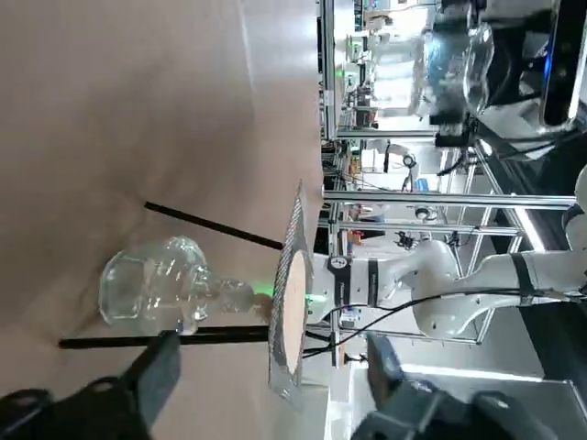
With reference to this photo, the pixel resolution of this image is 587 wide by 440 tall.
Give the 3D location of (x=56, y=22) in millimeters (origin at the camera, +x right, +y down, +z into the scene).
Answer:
(-132, -112, 195)

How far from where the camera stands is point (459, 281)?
0.716 m

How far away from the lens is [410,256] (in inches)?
31.89

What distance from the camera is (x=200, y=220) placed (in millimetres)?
276

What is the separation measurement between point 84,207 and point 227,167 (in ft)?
0.800

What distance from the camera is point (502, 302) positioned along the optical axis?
676mm

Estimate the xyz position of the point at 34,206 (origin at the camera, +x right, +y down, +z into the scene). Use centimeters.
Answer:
(-13.8, -1.0, 18.6)

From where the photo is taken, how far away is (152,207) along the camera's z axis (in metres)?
0.287

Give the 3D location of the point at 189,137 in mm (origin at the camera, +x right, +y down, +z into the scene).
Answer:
(-104, -87, 351)

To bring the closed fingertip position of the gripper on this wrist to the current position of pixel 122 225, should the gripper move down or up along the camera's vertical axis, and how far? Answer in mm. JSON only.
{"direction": "up", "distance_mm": 51}

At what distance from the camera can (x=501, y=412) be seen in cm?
8.7

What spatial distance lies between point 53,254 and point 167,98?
0.557 ft

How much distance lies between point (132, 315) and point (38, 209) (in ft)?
0.300

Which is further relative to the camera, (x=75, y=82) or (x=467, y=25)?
(x=467, y=25)

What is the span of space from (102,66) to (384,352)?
0.241m

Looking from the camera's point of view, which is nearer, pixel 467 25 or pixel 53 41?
pixel 53 41

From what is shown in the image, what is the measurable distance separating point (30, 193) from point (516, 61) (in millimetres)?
379

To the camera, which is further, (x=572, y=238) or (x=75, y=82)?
(x=572, y=238)

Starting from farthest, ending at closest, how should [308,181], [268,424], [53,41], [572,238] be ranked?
1. [308,181]
2. [268,424]
3. [572,238]
4. [53,41]

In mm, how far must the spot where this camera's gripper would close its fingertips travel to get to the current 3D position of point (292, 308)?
85

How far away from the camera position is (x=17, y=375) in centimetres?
18.0

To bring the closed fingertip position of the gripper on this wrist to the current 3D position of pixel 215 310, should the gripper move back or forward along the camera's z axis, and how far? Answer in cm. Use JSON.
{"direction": "forward", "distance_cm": 8.7}

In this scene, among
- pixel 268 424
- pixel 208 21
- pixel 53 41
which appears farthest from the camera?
pixel 268 424

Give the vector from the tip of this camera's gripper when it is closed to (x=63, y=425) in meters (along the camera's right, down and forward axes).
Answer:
(-0.053, 0.003, -0.062)

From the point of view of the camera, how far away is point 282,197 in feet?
2.485

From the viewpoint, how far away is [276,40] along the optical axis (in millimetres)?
667

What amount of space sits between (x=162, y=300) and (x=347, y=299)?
65.0 centimetres
